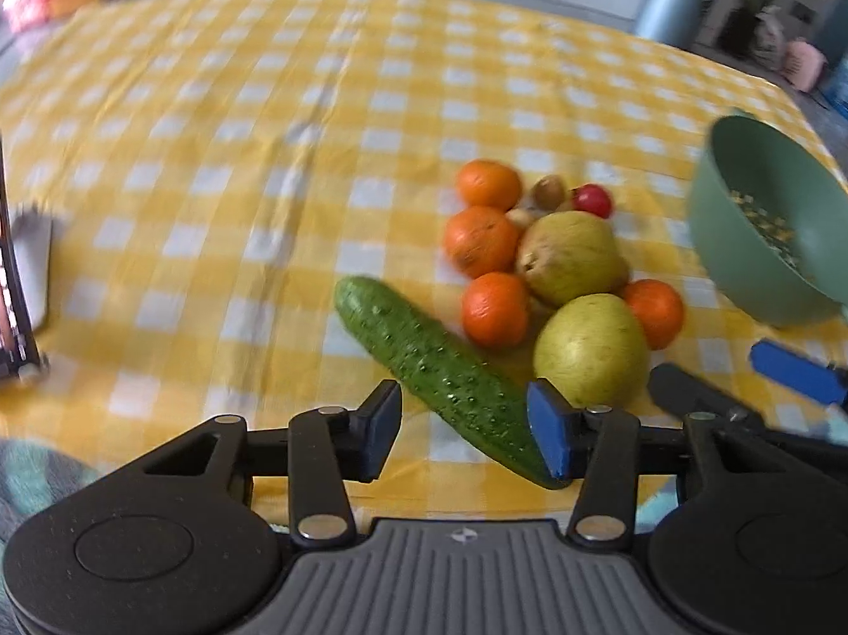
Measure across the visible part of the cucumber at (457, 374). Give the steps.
Physical size ≈ 3.6 cm
Opposite edges: (431, 409), (475, 353)
Apparent size = √((475 - 431)² + (409 - 353)²) = 71 px
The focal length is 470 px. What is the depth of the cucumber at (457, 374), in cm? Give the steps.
Depth = focal length · physical size / apparent size = 470 · 3.6 / 71 = 23.8 cm
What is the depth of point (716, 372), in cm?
29.8
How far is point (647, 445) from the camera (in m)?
0.091
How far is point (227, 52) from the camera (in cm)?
40.8
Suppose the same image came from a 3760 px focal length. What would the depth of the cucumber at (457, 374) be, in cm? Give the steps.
Depth = focal length · physical size / apparent size = 3760 · 3.6 / 71 = 190.6 cm
